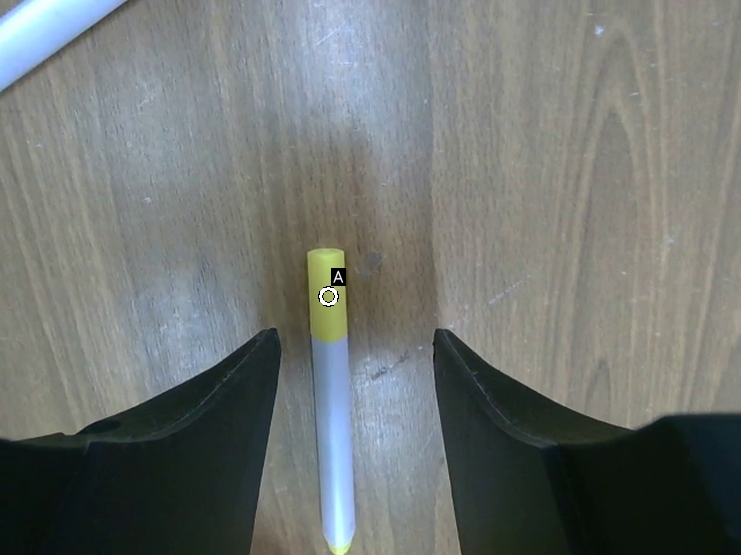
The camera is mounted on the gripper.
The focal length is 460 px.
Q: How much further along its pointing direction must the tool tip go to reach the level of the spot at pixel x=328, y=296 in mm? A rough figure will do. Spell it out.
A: thirteen millimetres
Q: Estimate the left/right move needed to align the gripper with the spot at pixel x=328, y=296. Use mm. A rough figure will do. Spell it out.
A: nine millimetres left
